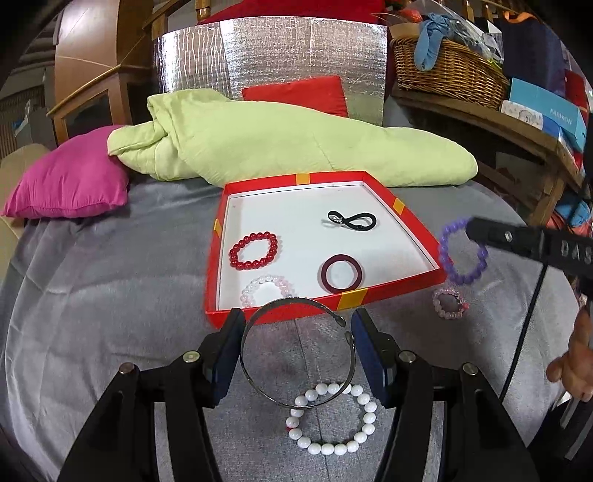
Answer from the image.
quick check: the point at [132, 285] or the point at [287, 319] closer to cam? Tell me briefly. The point at [287, 319], it seems.
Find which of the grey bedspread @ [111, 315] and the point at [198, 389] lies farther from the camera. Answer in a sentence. The grey bedspread @ [111, 315] is deeper.
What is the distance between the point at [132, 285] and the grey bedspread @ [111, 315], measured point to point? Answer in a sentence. I'd say 5.2 centimetres.
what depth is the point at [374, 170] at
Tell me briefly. About 40.9 centimetres from the camera.
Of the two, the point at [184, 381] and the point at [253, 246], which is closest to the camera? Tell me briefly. Looks like the point at [184, 381].
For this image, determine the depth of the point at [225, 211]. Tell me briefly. Depth: 34.9 centimetres.
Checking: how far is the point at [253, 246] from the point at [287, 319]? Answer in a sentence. I'd say 11.7 centimetres.
